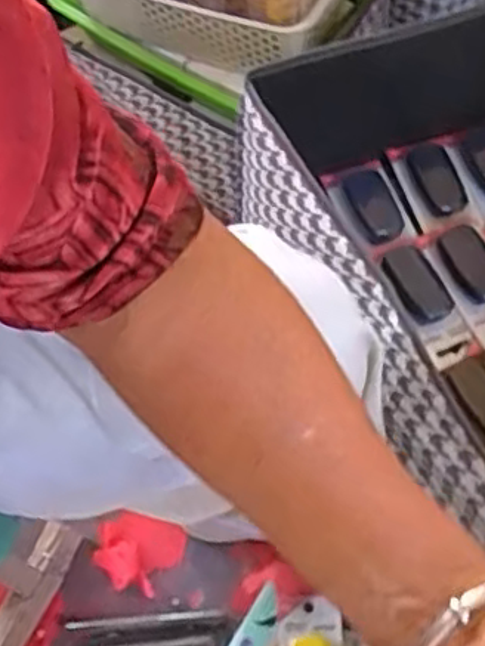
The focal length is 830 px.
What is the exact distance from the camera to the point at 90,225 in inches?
11.82

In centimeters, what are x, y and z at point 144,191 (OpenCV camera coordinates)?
(-3.7, -5.0, 31.3)

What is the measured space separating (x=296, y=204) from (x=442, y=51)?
296mm

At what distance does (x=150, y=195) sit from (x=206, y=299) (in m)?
0.05

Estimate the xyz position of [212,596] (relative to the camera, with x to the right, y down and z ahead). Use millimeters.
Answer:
(-27, 242, 771)

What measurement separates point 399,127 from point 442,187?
0.15 m

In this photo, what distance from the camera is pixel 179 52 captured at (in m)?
0.85

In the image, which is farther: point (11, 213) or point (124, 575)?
point (124, 575)

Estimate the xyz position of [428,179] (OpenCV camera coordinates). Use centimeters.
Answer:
(15.9, -12.3, 69.9)

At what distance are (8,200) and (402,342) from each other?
0.29 m

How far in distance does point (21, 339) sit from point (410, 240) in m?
0.39

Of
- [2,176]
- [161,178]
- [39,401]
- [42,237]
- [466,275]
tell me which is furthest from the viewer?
[466,275]

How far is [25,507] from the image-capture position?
443mm

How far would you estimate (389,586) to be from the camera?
0.31 meters

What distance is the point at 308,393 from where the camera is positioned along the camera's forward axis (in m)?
0.32

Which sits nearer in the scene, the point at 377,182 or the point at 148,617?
the point at 377,182

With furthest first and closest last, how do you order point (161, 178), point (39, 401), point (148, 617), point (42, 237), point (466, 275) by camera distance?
point (148, 617) > point (466, 275) > point (39, 401) > point (161, 178) > point (42, 237)

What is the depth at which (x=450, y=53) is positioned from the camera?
0.74 meters

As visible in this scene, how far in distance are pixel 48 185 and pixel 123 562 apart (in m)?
0.58

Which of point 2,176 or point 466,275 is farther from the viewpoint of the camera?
point 466,275

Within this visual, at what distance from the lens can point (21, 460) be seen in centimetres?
42.4

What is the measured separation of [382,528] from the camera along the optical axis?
0.31 m

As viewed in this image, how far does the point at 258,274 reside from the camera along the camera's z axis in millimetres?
341
